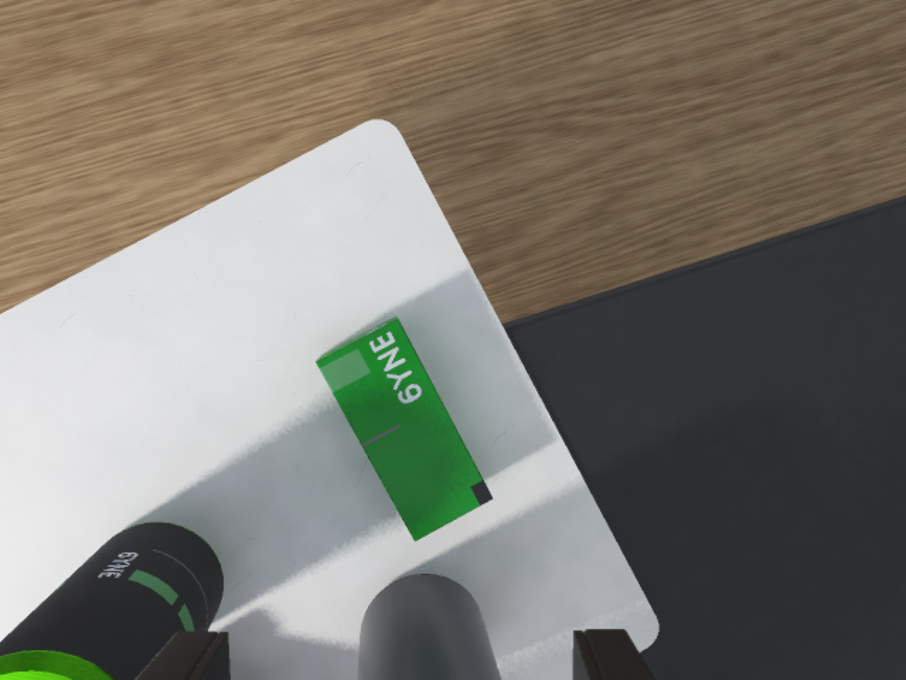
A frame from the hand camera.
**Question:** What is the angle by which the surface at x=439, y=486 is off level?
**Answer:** 0 deg.

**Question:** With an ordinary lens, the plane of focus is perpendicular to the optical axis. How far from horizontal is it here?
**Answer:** 8 deg.

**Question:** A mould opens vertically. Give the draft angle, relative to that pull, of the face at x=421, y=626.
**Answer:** 0 deg.

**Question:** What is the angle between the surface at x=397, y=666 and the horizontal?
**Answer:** 90 deg.

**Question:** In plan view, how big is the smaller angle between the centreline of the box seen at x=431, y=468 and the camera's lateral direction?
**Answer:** 63 deg.

